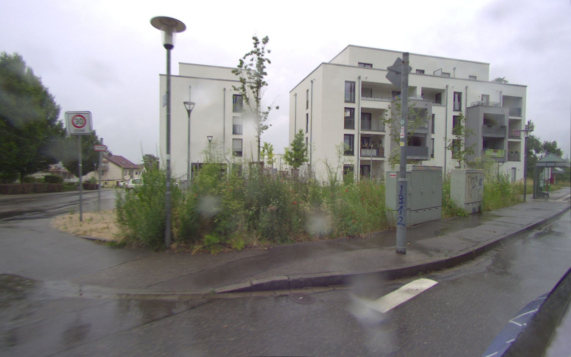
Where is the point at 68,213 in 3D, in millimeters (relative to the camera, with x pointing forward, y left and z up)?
(10323, 7468, -1281)

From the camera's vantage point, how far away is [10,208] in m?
13.0

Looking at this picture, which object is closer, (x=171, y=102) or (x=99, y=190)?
(x=171, y=102)

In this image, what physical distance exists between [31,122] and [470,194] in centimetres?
3107

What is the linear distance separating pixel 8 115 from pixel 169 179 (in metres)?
26.0

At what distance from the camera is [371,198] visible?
9.04 metres

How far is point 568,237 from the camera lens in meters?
7.49

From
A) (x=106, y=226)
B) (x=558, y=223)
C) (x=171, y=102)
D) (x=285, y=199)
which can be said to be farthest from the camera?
(x=558, y=223)

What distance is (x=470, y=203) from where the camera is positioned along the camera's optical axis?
35.0ft

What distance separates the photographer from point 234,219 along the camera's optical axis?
20.5 ft

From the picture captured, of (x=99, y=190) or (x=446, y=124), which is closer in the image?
(x=99, y=190)

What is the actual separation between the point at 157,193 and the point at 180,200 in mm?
476

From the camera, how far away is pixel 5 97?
76.7 feet

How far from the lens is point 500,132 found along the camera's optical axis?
36.6 metres

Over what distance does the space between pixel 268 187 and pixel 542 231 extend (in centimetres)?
783

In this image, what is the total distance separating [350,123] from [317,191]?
2752 centimetres

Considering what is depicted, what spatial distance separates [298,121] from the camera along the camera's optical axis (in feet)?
135

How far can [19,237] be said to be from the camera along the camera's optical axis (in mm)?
6217

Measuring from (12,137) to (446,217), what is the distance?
99.6 ft

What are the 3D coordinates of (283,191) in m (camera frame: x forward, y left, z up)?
(6.82, -0.03, -0.36)

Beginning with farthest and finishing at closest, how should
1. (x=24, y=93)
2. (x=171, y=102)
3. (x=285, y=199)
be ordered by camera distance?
1. (x=24, y=93)
2. (x=285, y=199)
3. (x=171, y=102)

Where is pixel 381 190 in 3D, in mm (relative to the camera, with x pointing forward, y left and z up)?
(9324, -3143, -458)

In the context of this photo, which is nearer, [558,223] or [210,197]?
[210,197]
